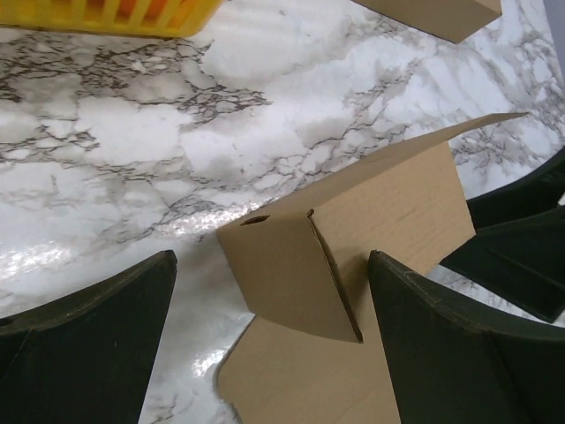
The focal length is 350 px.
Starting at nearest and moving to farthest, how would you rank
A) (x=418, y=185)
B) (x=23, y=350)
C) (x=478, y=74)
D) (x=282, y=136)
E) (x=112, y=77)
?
(x=23, y=350) → (x=418, y=185) → (x=112, y=77) → (x=282, y=136) → (x=478, y=74)

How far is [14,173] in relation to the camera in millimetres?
174

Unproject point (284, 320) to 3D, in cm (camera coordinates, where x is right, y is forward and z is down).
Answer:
(0.0, 19.2, 5.8)

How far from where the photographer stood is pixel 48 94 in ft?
0.614

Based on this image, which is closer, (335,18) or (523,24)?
(335,18)

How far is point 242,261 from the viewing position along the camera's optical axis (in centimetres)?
20.6

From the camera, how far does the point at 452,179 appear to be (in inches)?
7.43

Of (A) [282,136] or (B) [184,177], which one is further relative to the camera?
(A) [282,136]

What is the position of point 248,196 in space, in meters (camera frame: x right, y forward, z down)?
(-0.025, 0.239, -0.014)

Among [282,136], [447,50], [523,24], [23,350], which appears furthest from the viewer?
[523,24]

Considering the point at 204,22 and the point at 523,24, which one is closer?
the point at 204,22

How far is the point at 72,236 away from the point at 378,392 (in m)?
0.240

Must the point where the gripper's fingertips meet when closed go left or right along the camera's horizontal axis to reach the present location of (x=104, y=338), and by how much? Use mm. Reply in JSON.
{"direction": "left", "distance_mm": 42}

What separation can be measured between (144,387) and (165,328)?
0.276 ft

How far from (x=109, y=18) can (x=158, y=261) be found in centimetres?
14.0

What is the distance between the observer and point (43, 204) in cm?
17.9

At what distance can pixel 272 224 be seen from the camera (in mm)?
162

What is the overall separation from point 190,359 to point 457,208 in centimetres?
17.7

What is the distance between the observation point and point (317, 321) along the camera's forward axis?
0.165m

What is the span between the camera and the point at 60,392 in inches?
2.96

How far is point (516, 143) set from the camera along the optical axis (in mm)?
438

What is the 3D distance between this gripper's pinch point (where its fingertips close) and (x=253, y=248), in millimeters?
39

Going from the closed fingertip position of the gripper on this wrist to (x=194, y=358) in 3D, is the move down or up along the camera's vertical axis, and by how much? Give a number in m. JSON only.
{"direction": "down", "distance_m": 0.066}

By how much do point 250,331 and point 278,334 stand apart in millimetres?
21

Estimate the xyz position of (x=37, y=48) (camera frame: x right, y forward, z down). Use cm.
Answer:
(-13.6, 18.8, -9.2)

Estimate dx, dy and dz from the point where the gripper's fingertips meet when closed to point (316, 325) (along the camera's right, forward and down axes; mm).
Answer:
(22, 18, 34)

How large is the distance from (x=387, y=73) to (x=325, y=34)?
75 millimetres
